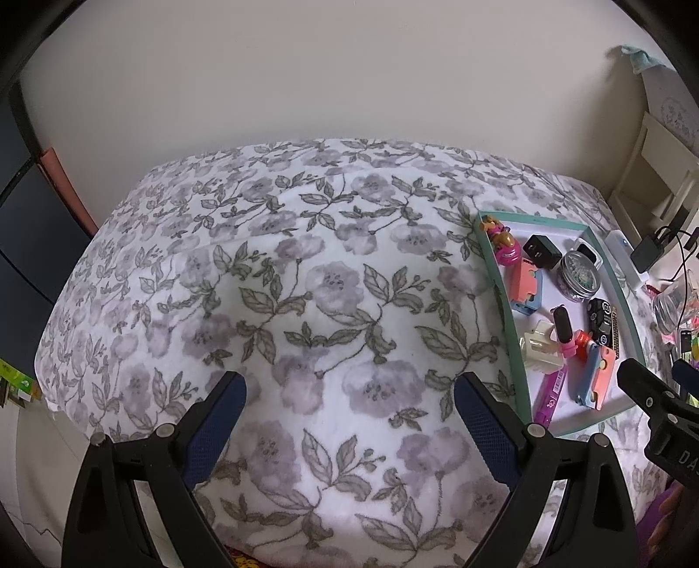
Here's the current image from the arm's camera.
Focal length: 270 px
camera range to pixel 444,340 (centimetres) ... 26.6
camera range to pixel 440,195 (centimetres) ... 37.8
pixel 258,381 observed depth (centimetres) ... 25.8
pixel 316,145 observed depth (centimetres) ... 50.2
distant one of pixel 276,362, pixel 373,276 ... pixel 373,276
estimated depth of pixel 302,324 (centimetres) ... 28.9
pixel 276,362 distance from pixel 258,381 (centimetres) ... 2.8
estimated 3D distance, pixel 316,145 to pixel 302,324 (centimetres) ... 41.6
